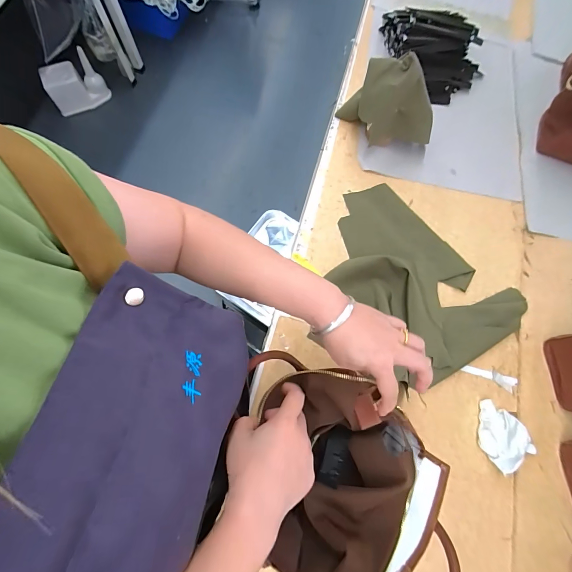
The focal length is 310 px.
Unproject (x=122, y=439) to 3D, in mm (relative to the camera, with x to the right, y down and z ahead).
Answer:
(-90, 84, 172)

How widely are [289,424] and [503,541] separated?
0.444 metres

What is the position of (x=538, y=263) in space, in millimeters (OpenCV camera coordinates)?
(498, -44, 620)

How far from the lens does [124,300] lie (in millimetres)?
201

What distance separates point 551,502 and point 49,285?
2.368ft

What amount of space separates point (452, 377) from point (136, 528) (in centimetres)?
53.2

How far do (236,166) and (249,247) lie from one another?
1.699 m

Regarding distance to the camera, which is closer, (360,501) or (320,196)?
(360,501)

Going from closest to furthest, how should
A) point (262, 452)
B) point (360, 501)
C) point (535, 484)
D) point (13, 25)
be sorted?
1. point (262, 452)
2. point (360, 501)
3. point (535, 484)
4. point (13, 25)

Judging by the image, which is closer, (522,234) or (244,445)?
(244,445)

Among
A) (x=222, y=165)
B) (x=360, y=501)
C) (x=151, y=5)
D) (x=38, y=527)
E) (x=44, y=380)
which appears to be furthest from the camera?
(x=222, y=165)

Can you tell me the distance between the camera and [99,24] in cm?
127.7

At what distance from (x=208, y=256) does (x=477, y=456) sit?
0.541 meters

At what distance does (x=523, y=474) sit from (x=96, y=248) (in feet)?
2.229

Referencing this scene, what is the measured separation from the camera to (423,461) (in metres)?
0.370

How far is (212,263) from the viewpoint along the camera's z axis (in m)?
0.318

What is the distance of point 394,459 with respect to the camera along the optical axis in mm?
352

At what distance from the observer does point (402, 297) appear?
1.873 feet

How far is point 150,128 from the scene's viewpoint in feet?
5.786

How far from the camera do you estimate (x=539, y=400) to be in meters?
0.542

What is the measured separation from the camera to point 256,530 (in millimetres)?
249

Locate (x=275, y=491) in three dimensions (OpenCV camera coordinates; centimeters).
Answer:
(-0.9, 17.4, 26.6)

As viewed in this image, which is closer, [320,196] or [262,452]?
[262,452]
